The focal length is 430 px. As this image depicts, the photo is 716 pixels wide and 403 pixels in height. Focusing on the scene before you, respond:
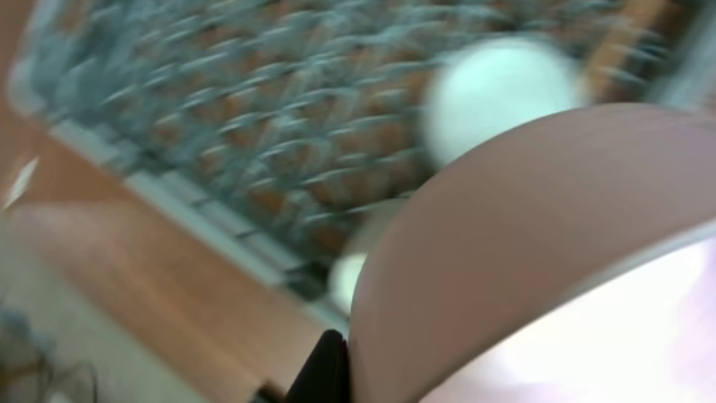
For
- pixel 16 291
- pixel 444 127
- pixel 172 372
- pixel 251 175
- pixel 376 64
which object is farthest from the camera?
pixel 16 291

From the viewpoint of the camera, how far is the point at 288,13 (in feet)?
1.34

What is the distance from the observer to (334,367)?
75 millimetres

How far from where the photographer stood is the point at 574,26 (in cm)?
34.3

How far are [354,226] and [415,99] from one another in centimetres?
12.8

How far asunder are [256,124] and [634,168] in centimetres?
38.9

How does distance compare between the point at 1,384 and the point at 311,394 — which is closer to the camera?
the point at 311,394

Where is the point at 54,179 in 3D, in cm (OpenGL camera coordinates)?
(-37.1, 2.7, -50.8)

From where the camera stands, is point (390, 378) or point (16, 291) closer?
point (390, 378)

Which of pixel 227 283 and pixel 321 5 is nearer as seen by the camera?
pixel 321 5

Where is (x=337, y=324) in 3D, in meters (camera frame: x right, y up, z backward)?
(-0.016, -0.093, -0.320)

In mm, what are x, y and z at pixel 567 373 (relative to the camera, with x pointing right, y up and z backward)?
(70, -58, -141)

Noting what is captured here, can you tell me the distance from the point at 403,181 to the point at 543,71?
155 mm

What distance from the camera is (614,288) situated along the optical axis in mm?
135

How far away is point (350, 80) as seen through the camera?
39.5 cm

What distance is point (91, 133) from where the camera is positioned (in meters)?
0.39

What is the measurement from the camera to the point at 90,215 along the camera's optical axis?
1.625 ft

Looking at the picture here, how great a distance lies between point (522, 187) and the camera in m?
0.08

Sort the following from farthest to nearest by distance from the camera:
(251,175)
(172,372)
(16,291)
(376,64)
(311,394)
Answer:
(16,291) > (172,372) > (251,175) > (376,64) > (311,394)

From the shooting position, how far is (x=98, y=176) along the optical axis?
49.1 centimetres

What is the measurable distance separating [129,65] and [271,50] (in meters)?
0.16

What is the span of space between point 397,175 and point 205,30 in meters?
0.25

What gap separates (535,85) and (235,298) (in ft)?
1.14
